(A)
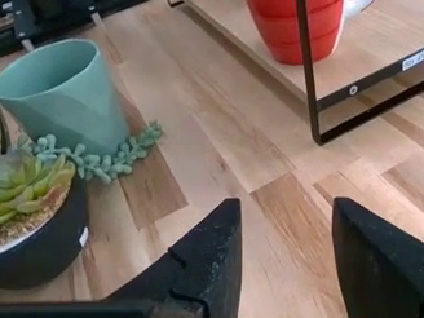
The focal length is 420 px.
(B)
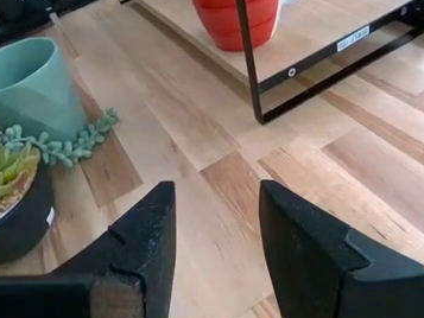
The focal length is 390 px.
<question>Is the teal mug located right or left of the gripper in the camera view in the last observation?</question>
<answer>left</answer>
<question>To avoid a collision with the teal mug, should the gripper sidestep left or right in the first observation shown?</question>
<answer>right</answer>
